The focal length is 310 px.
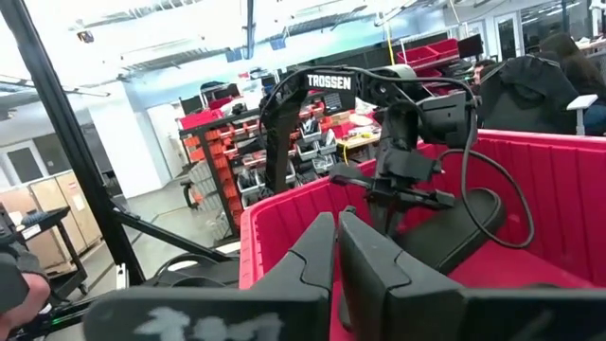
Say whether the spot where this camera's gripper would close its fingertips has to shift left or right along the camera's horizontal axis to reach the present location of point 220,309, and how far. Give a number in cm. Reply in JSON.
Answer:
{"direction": "left", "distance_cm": 2.0}

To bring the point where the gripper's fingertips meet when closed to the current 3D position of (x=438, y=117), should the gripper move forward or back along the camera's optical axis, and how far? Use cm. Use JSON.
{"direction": "forward", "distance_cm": 30.8}

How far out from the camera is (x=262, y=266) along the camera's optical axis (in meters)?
0.340

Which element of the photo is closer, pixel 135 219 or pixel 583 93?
pixel 135 219

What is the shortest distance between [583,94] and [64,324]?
2.766 metres

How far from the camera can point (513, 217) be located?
19.20 inches

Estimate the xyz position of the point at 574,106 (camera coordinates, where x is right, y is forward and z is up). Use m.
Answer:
(1.619, 1.819, 0.400)

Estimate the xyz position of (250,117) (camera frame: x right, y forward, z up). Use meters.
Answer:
(-0.428, 2.436, 0.439)

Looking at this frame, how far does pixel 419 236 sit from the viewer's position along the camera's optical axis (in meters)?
0.442

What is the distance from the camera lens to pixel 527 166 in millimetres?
428

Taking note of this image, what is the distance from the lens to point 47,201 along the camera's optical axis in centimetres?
323.6

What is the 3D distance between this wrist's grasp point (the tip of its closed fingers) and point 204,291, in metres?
0.078

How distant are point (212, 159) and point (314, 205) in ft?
7.514

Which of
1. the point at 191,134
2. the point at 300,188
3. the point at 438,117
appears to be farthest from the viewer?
the point at 191,134

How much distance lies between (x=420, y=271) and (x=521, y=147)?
0.465 metres

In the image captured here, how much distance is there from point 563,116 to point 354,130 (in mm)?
1452

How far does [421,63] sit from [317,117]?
320.4 cm

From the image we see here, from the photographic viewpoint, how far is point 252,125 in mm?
2478

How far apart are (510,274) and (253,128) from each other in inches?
86.66

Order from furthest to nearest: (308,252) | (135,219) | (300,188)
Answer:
1. (135,219)
2. (300,188)
3. (308,252)

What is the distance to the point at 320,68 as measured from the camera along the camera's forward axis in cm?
52.4

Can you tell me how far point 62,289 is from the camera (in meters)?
2.667

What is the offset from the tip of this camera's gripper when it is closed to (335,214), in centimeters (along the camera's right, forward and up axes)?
(4.6, 44.4, -5.6)

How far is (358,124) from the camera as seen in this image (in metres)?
2.775

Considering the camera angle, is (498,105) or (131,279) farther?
(498,105)

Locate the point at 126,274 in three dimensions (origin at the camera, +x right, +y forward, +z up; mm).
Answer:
(-414, 707, -235)

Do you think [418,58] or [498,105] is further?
[418,58]
